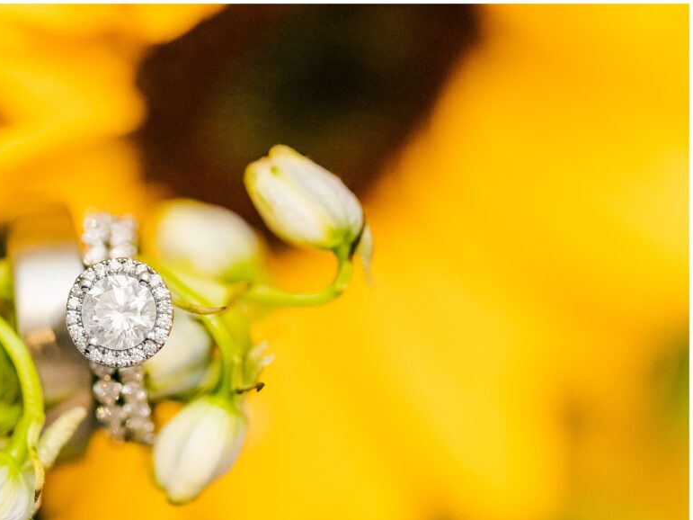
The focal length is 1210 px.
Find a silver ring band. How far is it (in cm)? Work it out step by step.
Pixel: (45, 311)
Opposite edges: (34, 210), (73, 453)
Span in the image = √((73 − 34)² + (453 − 210)²) = 246 px
True span ≈ 2.2 cm
Depth = focal length × true span ÷ span in the image = 1210 × 2.2 ÷ 246 = 10.8 cm
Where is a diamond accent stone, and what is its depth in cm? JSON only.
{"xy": [119, 311], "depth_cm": 10.6}
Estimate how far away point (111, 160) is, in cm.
12.8
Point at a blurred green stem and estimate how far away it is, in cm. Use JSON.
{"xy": [22, 372], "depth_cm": 10.2}
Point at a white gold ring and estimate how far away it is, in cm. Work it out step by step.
Pixel: (118, 324)
Opposite edges: (107, 214), (128, 438)
Span in the image = √((128 − 107)² + (438 − 214)²) = 225 px
True span ≈ 2.0 cm
Depth = focal length × true span ÷ span in the image = 1210 × 2.0 ÷ 225 = 10.8 cm
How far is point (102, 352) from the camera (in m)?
0.106
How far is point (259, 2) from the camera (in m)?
0.127
